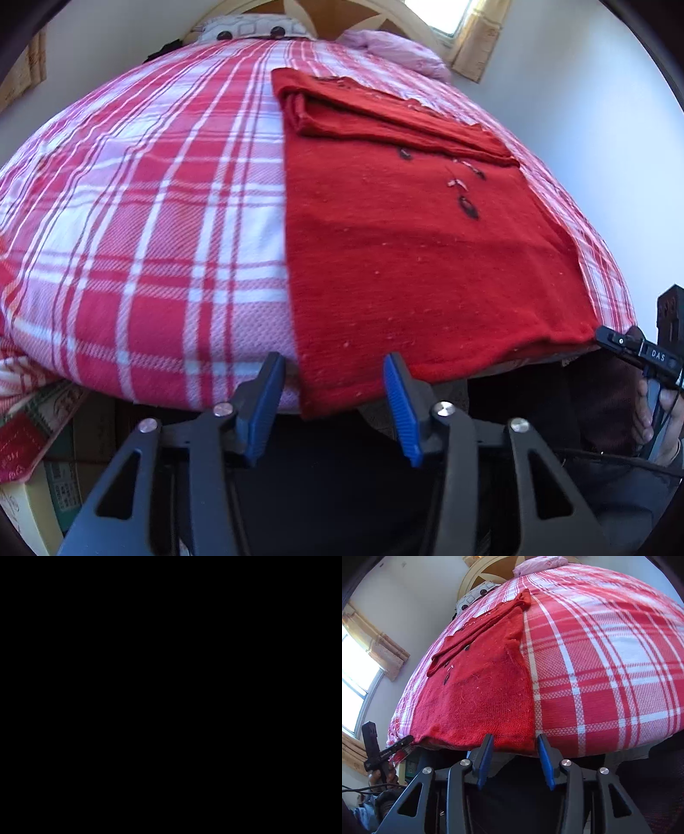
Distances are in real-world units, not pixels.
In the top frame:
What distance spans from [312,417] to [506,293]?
0.164 meters

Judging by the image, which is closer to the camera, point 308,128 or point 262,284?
point 262,284

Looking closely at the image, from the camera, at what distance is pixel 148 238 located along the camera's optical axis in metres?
0.124

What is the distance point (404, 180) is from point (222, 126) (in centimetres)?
18.6

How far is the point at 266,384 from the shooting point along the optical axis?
0.281ft

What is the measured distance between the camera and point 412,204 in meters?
0.193

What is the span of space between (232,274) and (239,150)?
0.128 meters

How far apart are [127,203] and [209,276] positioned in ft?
0.315

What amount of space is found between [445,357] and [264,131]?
0.810ft

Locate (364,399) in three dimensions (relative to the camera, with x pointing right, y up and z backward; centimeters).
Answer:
(1.1, -5.5, -11.2)

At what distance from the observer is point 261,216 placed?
0.499ft

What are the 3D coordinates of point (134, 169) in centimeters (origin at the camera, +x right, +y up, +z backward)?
(-16.5, 9.0, -15.0)

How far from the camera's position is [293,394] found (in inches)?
4.37

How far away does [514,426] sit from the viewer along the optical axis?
62 millimetres

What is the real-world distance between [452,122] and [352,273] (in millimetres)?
487

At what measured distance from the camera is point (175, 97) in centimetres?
25.7

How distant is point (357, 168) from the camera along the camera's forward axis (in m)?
0.202

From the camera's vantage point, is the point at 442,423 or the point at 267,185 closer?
the point at 442,423

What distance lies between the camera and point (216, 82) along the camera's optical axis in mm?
310

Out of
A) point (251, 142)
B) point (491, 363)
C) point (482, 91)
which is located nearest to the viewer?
point (491, 363)

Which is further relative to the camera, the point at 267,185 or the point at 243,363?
the point at 267,185

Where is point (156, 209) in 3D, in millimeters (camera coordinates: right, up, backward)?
(-120, 46, -136)

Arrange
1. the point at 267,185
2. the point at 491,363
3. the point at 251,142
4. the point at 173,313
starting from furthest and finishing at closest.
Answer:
the point at 251,142 > the point at 267,185 > the point at 491,363 > the point at 173,313
